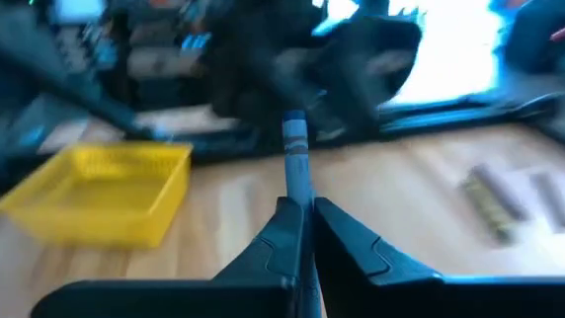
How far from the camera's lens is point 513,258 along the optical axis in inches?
11.06

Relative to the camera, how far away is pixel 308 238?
9.6 centimetres

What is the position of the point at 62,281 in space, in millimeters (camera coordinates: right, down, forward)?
(-195, 109, 284)

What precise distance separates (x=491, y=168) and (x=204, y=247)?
0.35 m

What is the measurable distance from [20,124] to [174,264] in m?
0.31

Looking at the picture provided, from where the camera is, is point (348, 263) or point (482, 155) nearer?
point (348, 263)

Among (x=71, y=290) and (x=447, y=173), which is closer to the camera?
(x=71, y=290)

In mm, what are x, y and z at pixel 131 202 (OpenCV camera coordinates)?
(-170, 50, 363)

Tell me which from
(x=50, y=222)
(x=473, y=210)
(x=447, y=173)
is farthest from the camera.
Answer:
(x=447, y=173)

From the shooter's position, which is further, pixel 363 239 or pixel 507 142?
pixel 507 142

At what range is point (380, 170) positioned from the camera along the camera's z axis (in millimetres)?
400

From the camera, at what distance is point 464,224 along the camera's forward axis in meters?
0.32

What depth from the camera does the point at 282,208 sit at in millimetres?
95

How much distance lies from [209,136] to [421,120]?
0.30 m

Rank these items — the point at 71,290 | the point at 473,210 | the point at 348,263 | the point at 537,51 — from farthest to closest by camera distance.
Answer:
the point at 537,51, the point at 473,210, the point at 348,263, the point at 71,290

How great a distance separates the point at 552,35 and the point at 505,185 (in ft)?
10.20

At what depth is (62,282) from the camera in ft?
0.93

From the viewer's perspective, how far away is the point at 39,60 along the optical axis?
35.8cm

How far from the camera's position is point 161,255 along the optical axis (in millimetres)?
304

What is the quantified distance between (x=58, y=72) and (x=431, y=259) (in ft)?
1.45

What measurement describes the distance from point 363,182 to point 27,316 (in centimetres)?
34.1

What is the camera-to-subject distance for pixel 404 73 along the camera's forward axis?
221 mm

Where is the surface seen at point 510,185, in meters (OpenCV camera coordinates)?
(0.260, 0.030, 0.364)
